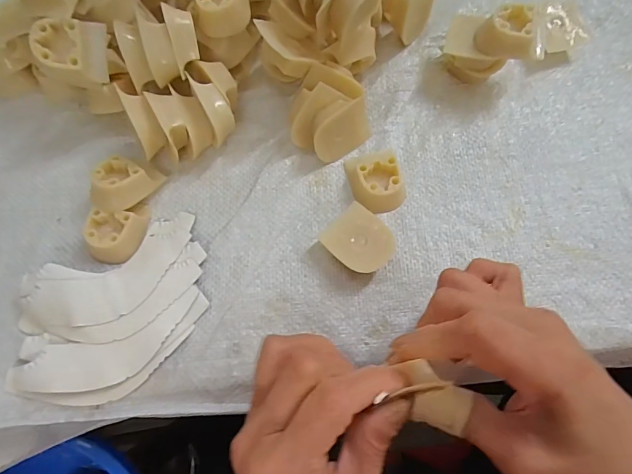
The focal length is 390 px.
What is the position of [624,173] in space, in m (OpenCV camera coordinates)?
(0.228, -0.047, 0.283)

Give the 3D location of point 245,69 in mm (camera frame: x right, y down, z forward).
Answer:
(-58, -139, 324)

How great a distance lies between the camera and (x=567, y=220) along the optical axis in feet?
0.901

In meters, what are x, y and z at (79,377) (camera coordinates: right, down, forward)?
(-0.148, 0.088, 0.243)

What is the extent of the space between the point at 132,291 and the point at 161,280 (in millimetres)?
20

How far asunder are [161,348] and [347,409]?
0.147 metres

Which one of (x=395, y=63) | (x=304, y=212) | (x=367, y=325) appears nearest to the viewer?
(x=367, y=325)

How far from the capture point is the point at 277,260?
272 mm

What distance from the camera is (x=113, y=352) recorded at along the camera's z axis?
246 mm

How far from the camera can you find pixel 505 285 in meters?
0.208

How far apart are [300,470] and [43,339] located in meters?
0.204

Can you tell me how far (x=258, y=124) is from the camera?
12.17 inches

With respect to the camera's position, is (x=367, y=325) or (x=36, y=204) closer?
(x=367, y=325)

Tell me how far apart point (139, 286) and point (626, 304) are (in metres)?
0.326

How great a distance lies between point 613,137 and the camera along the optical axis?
293 mm

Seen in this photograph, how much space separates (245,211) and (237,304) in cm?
6.7

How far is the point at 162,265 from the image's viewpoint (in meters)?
0.267

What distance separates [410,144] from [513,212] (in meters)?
0.090

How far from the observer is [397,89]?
31.1cm

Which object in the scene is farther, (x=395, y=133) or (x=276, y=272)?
(x=395, y=133)

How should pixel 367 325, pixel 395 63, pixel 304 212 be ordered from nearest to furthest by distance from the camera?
pixel 367 325
pixel 304 212
pixel 395 63

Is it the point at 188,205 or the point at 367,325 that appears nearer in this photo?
the point at 367,325

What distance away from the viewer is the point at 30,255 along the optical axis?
0.277 m
